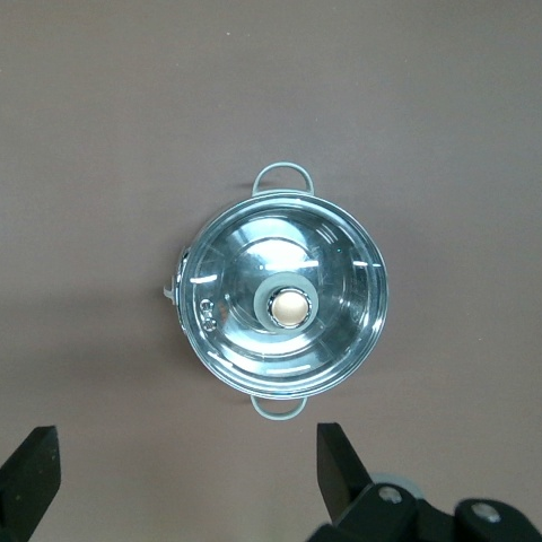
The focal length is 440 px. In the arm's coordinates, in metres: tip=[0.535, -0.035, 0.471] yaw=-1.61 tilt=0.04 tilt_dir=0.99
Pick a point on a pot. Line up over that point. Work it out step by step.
Pot: pixel (278, 293)
Where the gripper would land: (216, 288)
Gap right in the image ≈ 0.068 m
Gap up in the image ≈ 0.008 m
Image right, in the arm's axes = (cos(yaw), sin(yaw)) = (cos(-1.61), sin(-1.61)) = (-0.039, -0.999)
Image up, in the arm's axes = (-sin(yaw), cos(yaw)) = (0.999, -0.039)
Move = gap right · image right + gap up · image up = 0.068 · (-0.039, -0.999) + 0.008 · (0.999, -0.039) = (0.005, -0.068) m
New position = tip + move = (0.535, -0.035) + (0.005, -0.068) = (0.540, -0.103) m
Distance to move = √(0.005² + (-0.068)²) = 0.068 m
Already lined up (within 0.02 m)? 0.068 ≥ 0.02, so no
